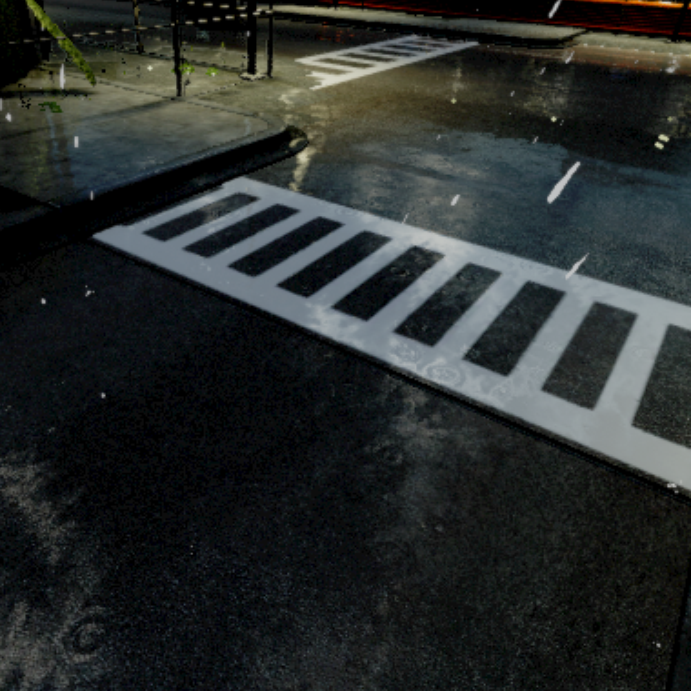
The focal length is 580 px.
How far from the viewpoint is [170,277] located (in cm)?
622

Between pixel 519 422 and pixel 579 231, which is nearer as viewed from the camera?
pixel 519 422

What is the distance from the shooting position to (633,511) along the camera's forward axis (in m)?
4.09

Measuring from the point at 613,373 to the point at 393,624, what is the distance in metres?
3.23

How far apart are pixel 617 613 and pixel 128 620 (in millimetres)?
2710

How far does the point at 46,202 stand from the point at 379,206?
440 cm

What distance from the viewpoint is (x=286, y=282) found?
6.25 m

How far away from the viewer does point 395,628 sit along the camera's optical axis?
3.22 m

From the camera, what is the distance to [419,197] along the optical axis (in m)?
8.63

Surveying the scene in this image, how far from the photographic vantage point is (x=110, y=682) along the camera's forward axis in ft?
9.21

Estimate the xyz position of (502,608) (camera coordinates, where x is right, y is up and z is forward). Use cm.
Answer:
(86, -147, 340)

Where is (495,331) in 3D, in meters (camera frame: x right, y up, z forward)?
(1.41, 0.14, 5.77)

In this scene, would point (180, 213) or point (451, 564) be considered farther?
point (180, 213)

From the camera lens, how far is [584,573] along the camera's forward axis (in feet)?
12.0

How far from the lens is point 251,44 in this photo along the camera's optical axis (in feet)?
45.8

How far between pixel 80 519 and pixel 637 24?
93.4ft

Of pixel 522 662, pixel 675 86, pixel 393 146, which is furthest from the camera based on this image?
pixel 675 86

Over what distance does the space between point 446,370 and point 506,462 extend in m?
1.10

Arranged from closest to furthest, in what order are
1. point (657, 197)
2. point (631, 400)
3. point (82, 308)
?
point (631, 400), point (82, 308), point (657, 197)

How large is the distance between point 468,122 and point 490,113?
109 centimetres

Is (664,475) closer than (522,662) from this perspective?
No

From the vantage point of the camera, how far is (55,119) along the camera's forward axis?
998cm

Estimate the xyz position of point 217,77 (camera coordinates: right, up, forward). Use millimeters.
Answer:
(-3305, 6828, 14402)
